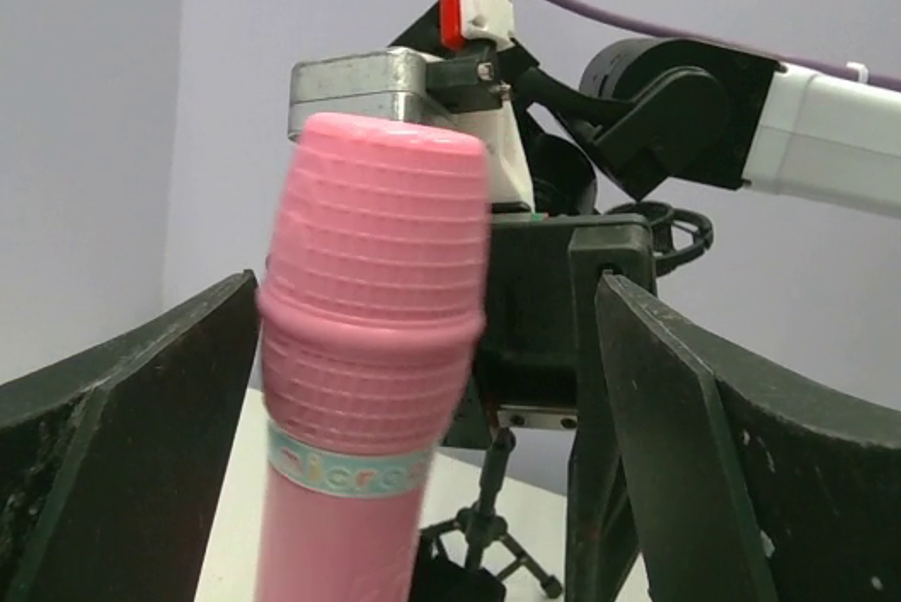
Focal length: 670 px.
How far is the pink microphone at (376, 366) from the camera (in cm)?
12.8
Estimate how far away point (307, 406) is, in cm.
12.3
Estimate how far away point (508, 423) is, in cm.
25.4
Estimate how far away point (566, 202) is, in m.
0.278
